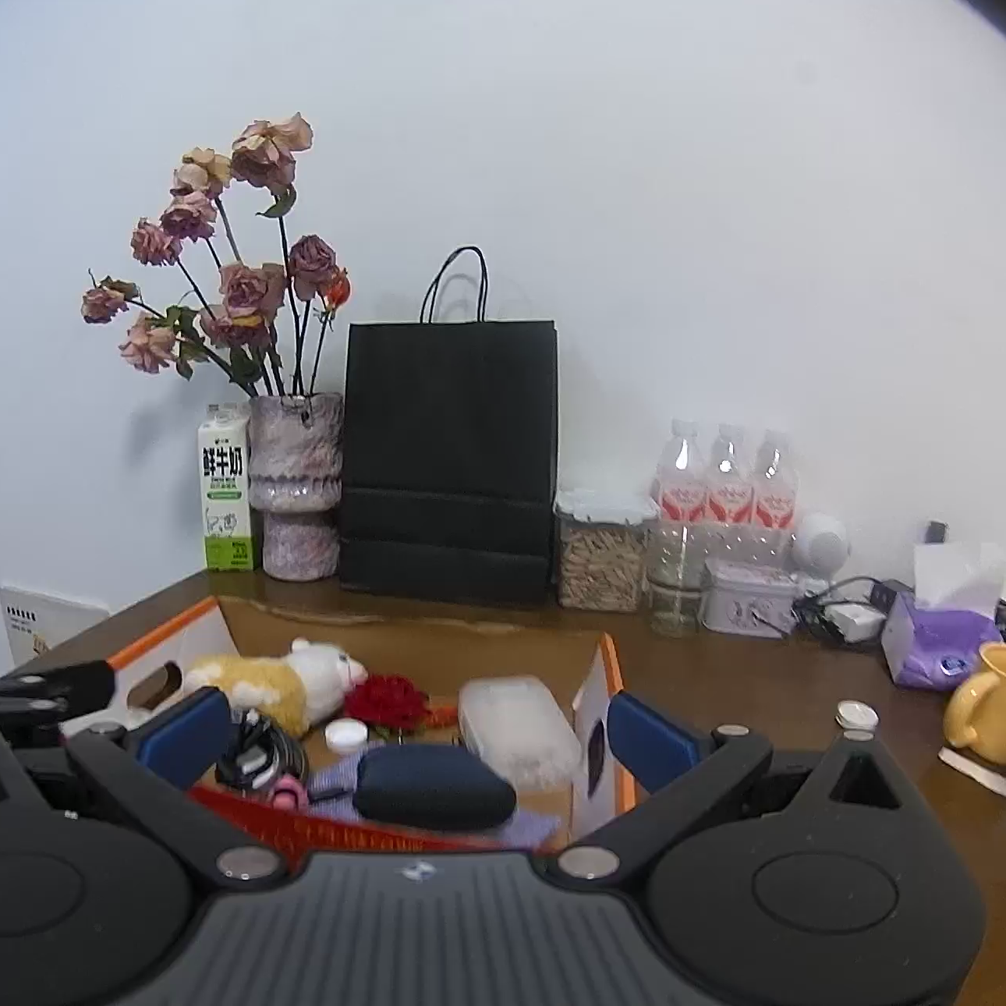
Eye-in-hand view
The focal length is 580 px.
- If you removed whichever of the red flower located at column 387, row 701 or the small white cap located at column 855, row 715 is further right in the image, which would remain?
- The red flower
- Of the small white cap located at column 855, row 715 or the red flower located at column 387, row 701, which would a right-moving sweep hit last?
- The small white cap
